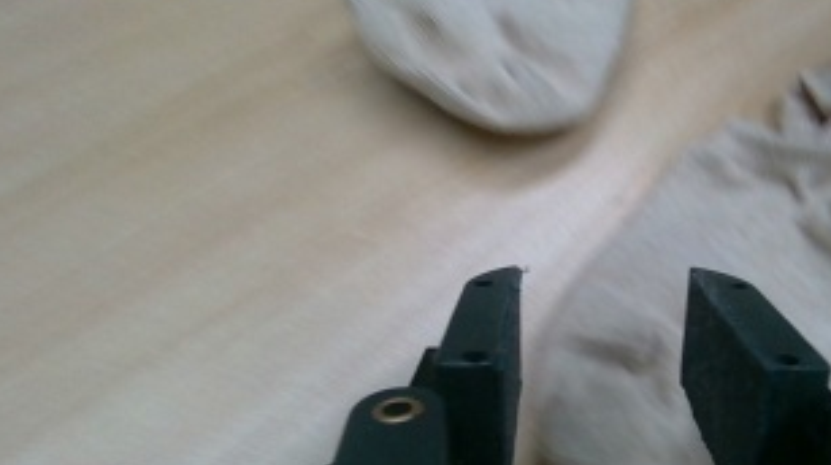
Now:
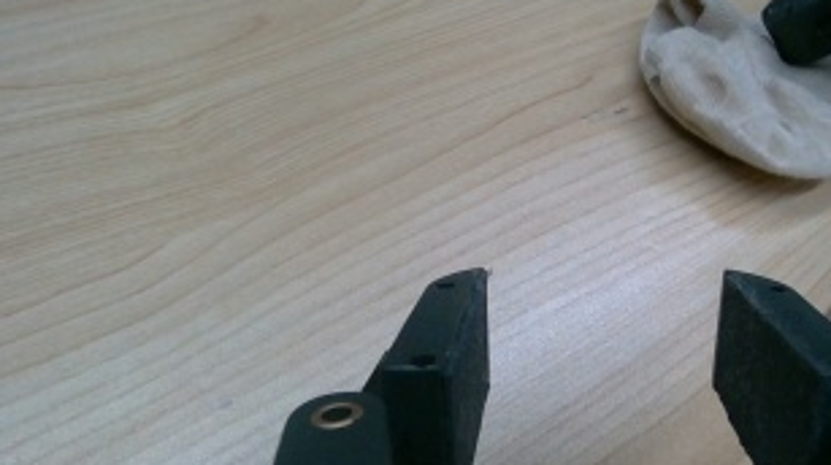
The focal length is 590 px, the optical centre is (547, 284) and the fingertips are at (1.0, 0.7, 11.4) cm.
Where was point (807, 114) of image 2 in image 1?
[547, 48]
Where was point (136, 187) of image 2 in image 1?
out of view
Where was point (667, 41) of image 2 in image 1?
out of view
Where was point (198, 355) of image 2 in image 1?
out of view
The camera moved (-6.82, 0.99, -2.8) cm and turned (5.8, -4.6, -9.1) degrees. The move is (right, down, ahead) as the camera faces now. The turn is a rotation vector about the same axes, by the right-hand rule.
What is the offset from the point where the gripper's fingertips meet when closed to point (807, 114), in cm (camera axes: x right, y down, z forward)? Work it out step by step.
Same point in image 1: (547, 48)
Lens distortion: small
Without the rotation = (547, 48) rotated by (-5.8, 4.6, 9.1) degrees = (625, 120)
Shift in x = 625 - 807 = -182 px
Pixels from centre = 625 - 547 = 78 px
Depth = (focal length * move right - pixels from centre * move ahead) / shift = (590 * (-6.82) - 78 * (-2.8)) / (-182) = (-4023.8 - (-218.4)) / (-182) = -3805.4 / (-182) = 20.9 cm
Right of the camera = (x - centre x) * depth / focal length = (807 - 547) * 20.9 / 590 = 9.2 cm
Down from the camera = (y - centre y) * depth / focal length = (114 - 284) * 20.9 / 590 = -6.0 cm
From the fingertips = (right, down, depth) - fingertips = (9.2, -6.0, 20.9) - (1.0, 0.7, 11.4) = (8.2, -6.7, 9.5) cm
Is that point where the fingertips would close? no
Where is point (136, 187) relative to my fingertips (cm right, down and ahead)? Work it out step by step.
Same point in image 1: out of view, so can't triangulate
Depth by eye ≈ 17.9 cm
Right of the camera = (x - centre x) * depth / focal length = (136 - 547) * 17.9 / 590 = -12.5 cm
Down from the camera = (y - centre y) * depth / focal length = (187 - 284) * 17.9 / 590 = -2.9 cm
From the fingertips = (right, down, depth) - fingertips = (-12.5, -2.9, 17.9) - (1.0, 0.7, 11.4) = (-13.5, -3.6, 6.5) cm
Is that point where the fingertips would close? no
